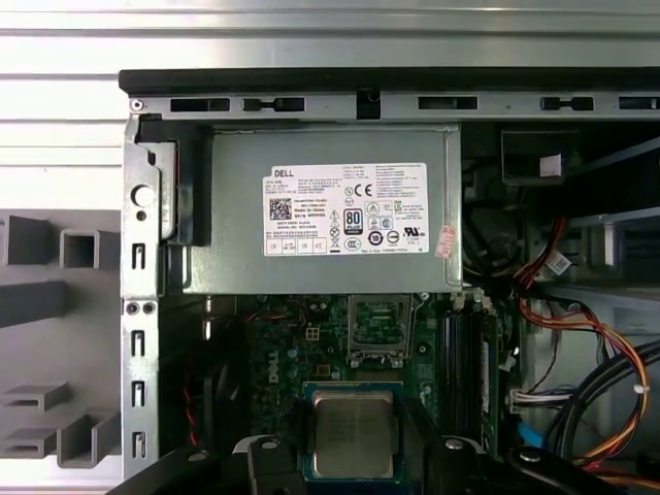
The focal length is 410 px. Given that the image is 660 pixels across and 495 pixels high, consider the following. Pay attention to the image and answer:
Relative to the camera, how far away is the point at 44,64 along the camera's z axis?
353mm

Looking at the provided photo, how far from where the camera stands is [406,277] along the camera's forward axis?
7.55 inches

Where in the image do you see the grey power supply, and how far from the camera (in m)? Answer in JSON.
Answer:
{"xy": [319, 219], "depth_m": 0.192}

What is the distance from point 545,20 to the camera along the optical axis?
35.4cm

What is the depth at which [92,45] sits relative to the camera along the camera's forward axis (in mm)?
353

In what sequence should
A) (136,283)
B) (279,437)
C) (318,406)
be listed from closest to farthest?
(279,437), (318,406), (136,283)

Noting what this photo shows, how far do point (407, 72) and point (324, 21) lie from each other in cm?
21.6

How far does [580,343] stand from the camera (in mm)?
334

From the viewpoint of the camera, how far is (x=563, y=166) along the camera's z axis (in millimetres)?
194

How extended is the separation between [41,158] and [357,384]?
0.35 metres

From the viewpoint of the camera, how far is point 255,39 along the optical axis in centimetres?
35.3

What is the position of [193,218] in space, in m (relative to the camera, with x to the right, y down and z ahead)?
(-0.061, -0.015, 0.183)

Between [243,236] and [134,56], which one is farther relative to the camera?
[134,56]

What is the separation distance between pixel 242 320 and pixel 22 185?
0.23m

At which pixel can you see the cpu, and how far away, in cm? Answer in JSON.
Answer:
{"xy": [353, 434], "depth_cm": 14.9}

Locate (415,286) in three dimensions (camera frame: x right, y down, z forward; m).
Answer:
(0.040, 0.016, 0.192)

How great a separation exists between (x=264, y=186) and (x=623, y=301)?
0.689ft

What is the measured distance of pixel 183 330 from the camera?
0.24 meters

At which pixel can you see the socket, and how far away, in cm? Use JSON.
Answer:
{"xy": [378, 329], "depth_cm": 33.2}

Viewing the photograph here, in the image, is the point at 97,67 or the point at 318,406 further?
the point at 97,67
